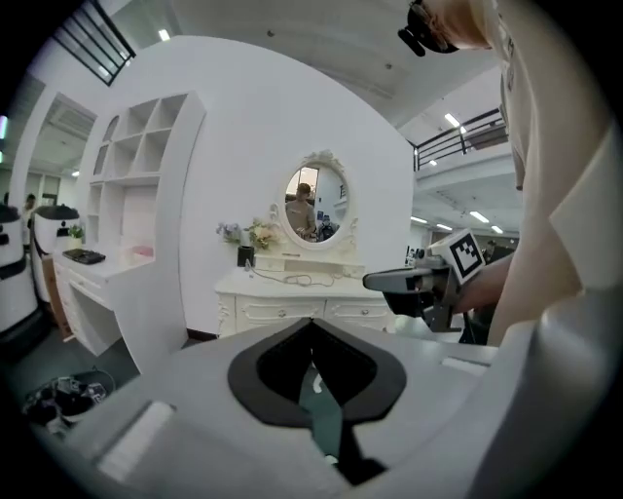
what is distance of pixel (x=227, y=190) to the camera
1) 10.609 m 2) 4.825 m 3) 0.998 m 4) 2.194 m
3
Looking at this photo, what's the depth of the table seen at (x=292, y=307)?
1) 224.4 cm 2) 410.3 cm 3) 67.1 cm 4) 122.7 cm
3
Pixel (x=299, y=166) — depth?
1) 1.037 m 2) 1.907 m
1
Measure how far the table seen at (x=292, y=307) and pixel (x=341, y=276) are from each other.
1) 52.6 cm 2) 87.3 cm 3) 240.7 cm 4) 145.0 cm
1
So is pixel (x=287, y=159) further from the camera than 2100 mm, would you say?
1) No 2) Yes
1
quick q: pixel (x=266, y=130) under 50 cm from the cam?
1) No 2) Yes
1
